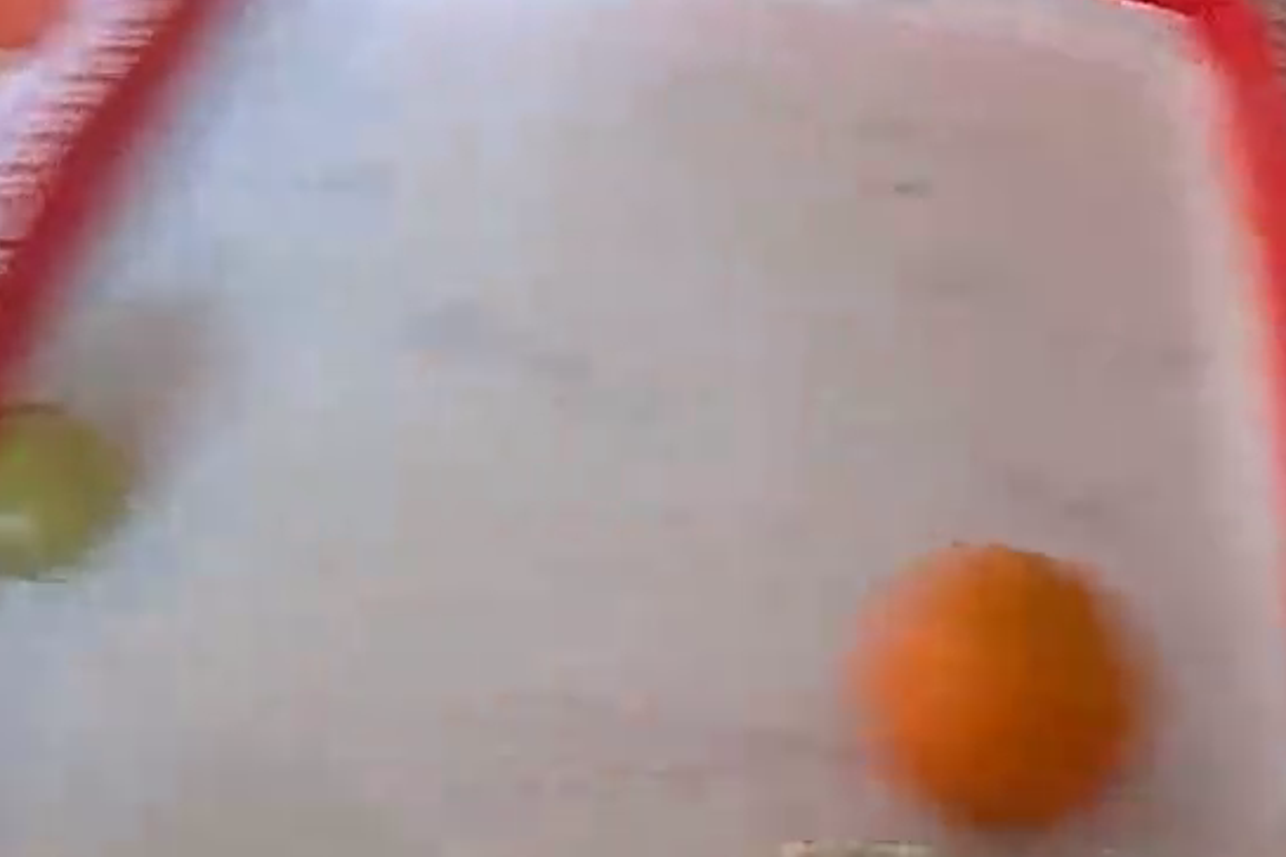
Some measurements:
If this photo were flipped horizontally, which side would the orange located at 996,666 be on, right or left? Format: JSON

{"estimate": "left"}

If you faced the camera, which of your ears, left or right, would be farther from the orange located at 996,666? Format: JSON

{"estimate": "right"}

